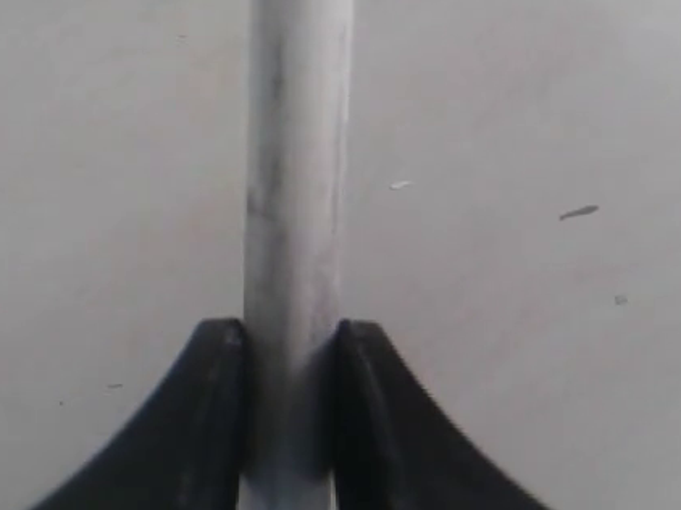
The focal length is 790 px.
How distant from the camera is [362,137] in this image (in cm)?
26.6

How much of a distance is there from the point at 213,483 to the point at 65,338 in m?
0.188

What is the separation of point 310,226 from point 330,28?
2.6cm

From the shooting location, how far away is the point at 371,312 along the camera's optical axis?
26.8 cm

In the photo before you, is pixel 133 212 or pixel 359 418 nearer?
pixel 359 418

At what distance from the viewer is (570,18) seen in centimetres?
27.5

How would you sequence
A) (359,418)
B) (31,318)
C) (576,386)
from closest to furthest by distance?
1. (359,418)
2. (31,318)
3. (576,386)

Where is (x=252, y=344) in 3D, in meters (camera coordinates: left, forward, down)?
(0.012, 0.109, 0.012)

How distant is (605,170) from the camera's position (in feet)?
0.913

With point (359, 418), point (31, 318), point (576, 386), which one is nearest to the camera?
point (359, 418)

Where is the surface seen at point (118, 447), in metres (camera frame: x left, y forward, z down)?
(0.023, 0.082, 0.019)

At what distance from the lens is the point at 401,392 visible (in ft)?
0.319

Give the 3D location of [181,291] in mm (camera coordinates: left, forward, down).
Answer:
(52, 259, 12)

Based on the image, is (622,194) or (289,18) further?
(622,194)

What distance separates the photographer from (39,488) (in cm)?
25.5

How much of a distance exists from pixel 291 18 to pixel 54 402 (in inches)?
7.64

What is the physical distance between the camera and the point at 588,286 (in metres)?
0.279

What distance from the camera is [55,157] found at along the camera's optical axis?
0.251 m

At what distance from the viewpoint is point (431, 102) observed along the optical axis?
0.269 metres

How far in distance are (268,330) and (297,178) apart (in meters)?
0.021

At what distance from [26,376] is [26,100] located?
88 millimetres

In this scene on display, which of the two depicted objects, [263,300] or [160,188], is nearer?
[263,300]

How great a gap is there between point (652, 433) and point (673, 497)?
0.072 ft
